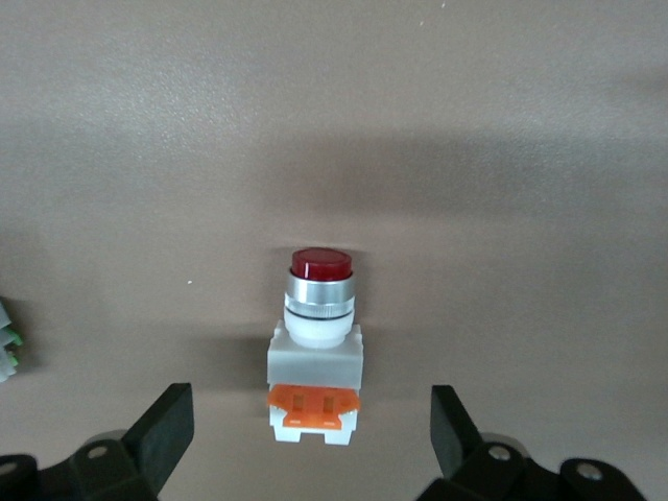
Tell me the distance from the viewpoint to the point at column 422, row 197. Approx. 6.6 inches.
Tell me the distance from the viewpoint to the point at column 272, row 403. Approx. 6.2 inches.
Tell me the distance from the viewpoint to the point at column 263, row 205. Approx. 6.5 inches.
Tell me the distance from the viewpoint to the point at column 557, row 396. Approx. 7.7 inches.
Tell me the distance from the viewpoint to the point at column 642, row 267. Approx. 7.0 inches.
